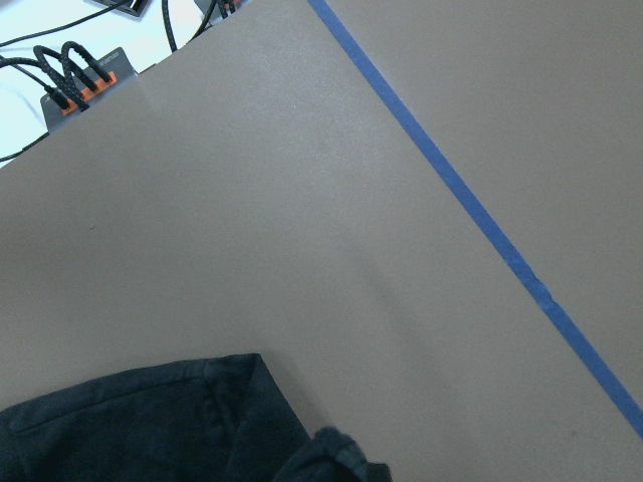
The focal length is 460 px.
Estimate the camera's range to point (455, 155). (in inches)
Depth: 11.9 inches.
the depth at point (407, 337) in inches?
11.1 inches from the camera.
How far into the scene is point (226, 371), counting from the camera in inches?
Close to 11.0 inches.
